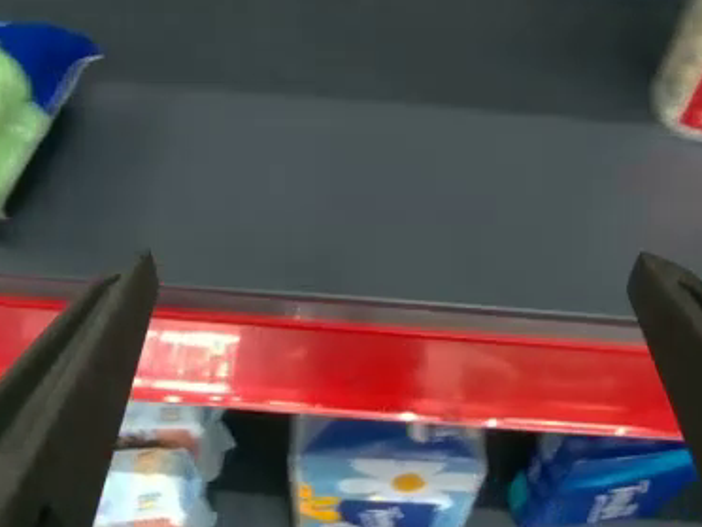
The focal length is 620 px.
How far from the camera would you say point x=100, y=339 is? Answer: about 100 millimeters
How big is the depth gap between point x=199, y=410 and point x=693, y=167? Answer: about 247 millimeters
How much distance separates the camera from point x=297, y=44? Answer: about 386 millimeters
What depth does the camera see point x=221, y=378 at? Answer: about 247 millimeters
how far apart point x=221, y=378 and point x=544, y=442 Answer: about 389 millimeters
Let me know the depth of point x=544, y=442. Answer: about 545 millimeters
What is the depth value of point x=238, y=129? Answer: about 321 millimeters
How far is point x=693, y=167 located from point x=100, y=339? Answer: about 313 millimeters
